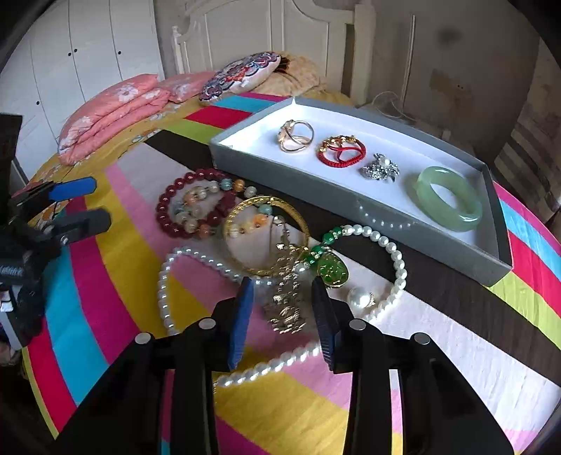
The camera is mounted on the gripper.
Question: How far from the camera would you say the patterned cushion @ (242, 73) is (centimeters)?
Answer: About 61.8 centimeters.

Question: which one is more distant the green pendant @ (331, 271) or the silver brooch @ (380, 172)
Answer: The silver brooch.

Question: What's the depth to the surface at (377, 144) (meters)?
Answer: About 0.235 meters.

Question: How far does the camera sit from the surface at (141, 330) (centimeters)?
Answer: About 11.2 centimeters.

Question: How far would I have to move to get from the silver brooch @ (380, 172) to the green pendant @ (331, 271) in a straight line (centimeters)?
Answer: About 11.9 centimeters.

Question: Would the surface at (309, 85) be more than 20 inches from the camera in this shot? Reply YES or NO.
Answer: YES.

